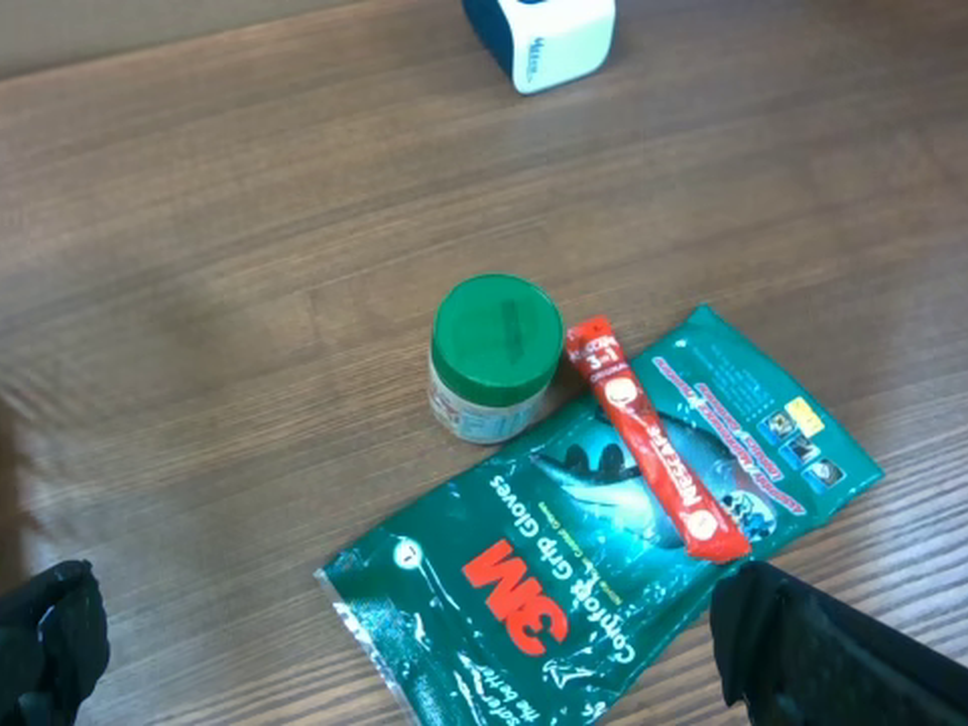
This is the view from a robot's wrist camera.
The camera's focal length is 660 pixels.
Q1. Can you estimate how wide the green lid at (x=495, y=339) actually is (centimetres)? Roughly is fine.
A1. 6 centimetres

